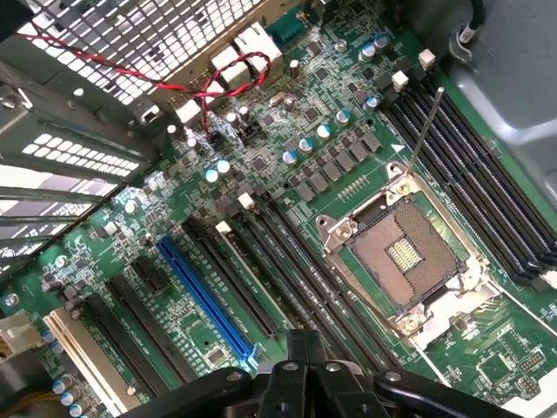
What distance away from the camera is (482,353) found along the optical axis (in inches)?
8.44

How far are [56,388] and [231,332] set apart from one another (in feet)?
0.387

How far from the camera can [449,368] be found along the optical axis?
0.215m

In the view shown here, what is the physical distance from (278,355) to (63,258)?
153 mm

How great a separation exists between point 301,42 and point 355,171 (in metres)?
0.090

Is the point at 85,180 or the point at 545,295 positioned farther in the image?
the point at 545,295

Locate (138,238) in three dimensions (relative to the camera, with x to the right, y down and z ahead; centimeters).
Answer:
(-9.1, 1.6, 22.3)

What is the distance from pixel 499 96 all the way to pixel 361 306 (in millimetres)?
150

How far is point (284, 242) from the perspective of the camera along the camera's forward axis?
0.215 m

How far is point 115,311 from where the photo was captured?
0.223m

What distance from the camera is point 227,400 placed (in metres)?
0.093

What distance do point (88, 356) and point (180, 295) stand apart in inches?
2.56

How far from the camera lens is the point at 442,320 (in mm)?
204

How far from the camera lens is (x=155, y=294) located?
22.2 centimetres

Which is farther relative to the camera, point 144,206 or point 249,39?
point 144,206

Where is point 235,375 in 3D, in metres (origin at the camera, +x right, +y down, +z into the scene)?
(-0.012, 0.048, 0.100)

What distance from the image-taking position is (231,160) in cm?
22.1

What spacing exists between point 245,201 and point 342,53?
11.5cm

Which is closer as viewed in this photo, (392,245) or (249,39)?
(249,39)

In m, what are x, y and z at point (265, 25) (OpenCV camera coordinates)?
(-0.008, -0.111, 0.201)

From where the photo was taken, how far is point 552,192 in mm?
206
